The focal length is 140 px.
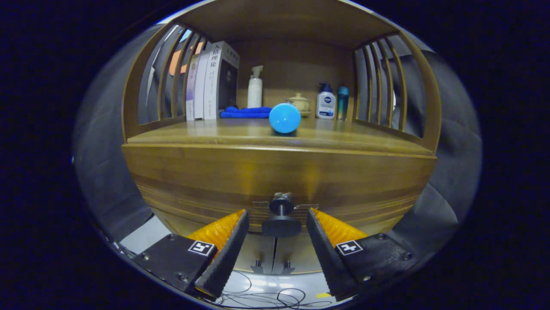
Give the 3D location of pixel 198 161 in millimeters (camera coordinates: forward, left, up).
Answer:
(125, 83, -5)

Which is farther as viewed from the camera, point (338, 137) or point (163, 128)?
point (163, 128)

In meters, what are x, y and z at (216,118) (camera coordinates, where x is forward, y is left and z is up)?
(0.307, 0.154, 0.112)

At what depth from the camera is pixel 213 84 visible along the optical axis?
0.267 meters

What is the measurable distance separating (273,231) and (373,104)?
43.0 cm

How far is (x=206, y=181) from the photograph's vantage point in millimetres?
133

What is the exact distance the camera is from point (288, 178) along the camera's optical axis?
0.423 feet

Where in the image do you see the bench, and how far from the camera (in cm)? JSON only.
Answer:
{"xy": [215, 135], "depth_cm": 12.5}

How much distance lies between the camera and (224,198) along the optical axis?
141 mm

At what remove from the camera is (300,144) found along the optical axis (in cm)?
12.0

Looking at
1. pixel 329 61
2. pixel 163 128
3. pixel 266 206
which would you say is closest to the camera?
pixel 266 206

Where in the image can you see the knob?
(282, 218)

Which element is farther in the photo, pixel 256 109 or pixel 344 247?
pixel 256 109

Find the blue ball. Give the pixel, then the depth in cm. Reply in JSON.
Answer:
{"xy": [284, 118], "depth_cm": 12.7}

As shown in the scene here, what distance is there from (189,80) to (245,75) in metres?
0.203

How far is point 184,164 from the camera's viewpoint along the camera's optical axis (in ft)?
0.415

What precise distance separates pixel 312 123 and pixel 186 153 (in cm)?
21.4

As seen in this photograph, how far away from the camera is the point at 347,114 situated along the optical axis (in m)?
0.433

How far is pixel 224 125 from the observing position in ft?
0.630
